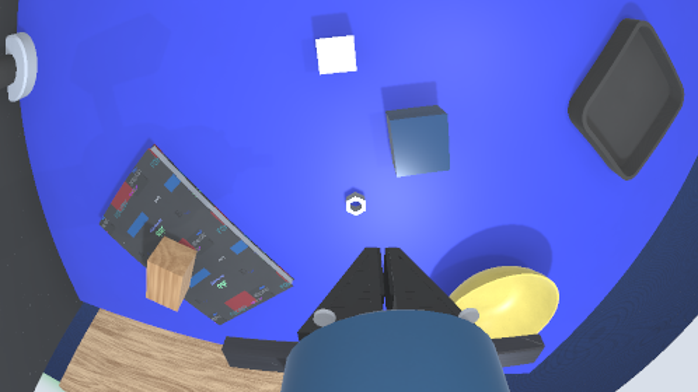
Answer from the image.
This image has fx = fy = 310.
Query: how far ahead of the gripper tips is the book located at (198, 227) along its axis
Result: 6.9 inches.
Query: I'd like the distance from the camera to the bowl located at (509, 300).
Result: 16.2 inches.
Query: Am I, at my fingertips, closer than 20 inches to the nut located at (355, 209)? Answer yes or no.
Result: Yes.
Query: tcp to the tray located at (628, 98) along the approach axis, how far
Result: 7.3 inches.
Query: side-to-side offset of the bowl located at (509, 300) from fingertips
Result: Right: 8.5 inches.
Query: How far forward until the jaws are level with the block located at (419, 140)?
Result: 6.0 inches.
Query: is the tray located at (628, 98) more right than the gripper fingers
Answer yes or no.
Result: Yes.
